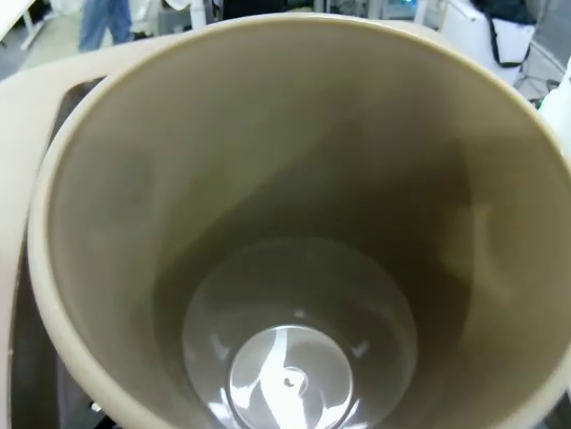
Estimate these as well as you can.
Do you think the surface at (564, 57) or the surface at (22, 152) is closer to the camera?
surface at (22, 152)
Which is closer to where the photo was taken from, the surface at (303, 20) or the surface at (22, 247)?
surface at (303, 20)
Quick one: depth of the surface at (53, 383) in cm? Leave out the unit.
16.9
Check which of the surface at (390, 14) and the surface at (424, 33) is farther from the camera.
surface at (390, 14)
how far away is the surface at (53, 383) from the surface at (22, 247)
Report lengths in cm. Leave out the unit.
8.5
